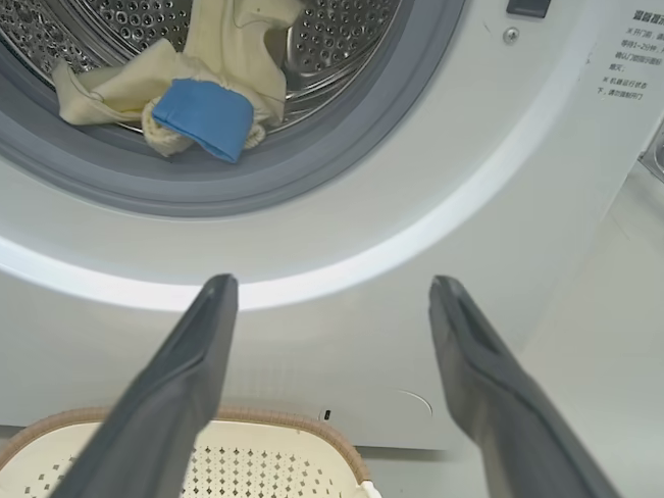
Q: the depth at the clothes at (237, 27)?
A: 31.3 inches
B: 16.4 inches
C: 59.8 inches
D: 114.3 inches
A: B
Q: the depth at the point at (62, 396)?
A: 18.0 inches
B: 6.7 inches
C: 11.0 inches
A: A
Q: the depth at the point at (310, 231)?
A: 13.9 inches
B: 20.1 inches
C: 9.6 inches
A: A
Q: the depth at the grey gasket at (17, 153)?
A: 7.5 inches
B: 12.1 inches
A: B
